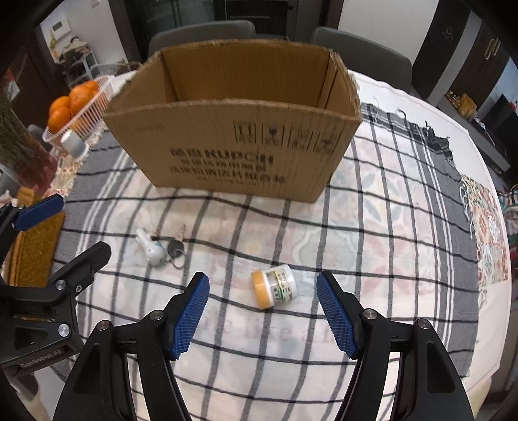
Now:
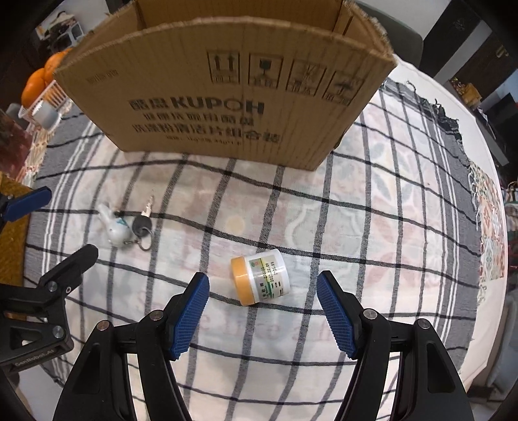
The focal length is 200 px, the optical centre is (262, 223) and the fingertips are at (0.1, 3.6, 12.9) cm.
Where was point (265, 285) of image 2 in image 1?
[278, 291]
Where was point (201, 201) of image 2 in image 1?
[225, 229]
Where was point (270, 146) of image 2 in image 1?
[278, 186]
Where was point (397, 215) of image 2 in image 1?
[387, 233]
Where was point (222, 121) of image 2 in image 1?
[242, 168]
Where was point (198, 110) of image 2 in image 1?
[225, 159]
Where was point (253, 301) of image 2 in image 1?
[268, 304]
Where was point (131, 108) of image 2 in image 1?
[171, 154]
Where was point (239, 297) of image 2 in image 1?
[257, 304]
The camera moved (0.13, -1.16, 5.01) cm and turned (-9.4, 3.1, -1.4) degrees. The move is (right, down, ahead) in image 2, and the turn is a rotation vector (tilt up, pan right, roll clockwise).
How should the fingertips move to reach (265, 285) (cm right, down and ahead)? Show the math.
Same point in image 1: (278, 291)
Lens distortion: small
Corrected for the turn = (278, 291) rotated by (9.4, -3.1, 1.4) degrees = (265, 256)
Shift in y = 256 − 285 = -29 px
Pixels from centre = 256 − 223 = 33 px
Depth = (focal length × move down − pixels from centre × move ahead) / shift = (200 × (-1.16) − 33 × 5.01) / (-29) = (-232 − 165.33) / (-29) = -397.33 / (-29) = 13.7 cm
Right of the camera ≈ 0.2 cm
Down from the camera ≈ 4.5 cm
Offset = (right, down, depth) − fingertips = (0.2, 4.5, 13.7) − (0.1, 3.6, 12.9) = (0.1, 0.9, 0.8) cm
Between the fingers? maybe
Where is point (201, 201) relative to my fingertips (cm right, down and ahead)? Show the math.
Same point in image 1: (225, 229)
Lens distortion: too large to triangulate
Depth ≈ 18.8 cm
Right of the camera ≈ -5.9 cm
Down from the camera ≈ -2.1 cm
Offset = (right, down, depth) − fingertips = (-5.9, -2.1, 18.8) − (0.1, 3.6, 12.9) = (-6.0, -5.7, 5.9) cm
Between the fingers? no
